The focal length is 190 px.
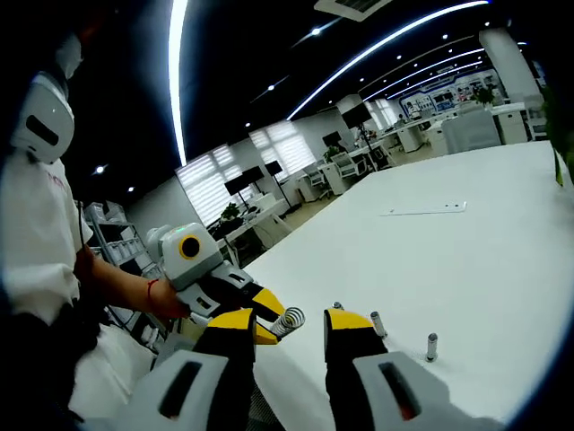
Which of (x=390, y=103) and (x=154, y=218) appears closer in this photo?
(x=154, y=218)

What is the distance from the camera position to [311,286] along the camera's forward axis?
450 millimetres

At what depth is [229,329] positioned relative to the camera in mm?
79

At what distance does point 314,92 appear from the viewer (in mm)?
4119

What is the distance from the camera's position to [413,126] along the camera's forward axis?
3850 mm

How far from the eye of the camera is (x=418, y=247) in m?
0.35

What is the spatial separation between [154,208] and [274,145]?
12.487ft

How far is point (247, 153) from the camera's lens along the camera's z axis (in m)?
4.94

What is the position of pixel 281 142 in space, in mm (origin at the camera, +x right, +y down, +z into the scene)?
(-306, -2430, 5376)

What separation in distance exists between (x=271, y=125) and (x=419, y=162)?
5.31 m

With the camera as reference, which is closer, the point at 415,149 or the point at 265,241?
the point at 265,241

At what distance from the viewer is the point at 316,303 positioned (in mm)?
383

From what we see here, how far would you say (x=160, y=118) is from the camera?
223.4cm

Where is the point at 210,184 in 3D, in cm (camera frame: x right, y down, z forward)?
(-207.6, -96.9, 446.6)

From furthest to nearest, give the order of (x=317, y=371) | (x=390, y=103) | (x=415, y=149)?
1. (x=390, y=103)
2. (x=415, y=149)
3. (x=317, y=371)

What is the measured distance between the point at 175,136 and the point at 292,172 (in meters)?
3.59

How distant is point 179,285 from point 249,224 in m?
2.14
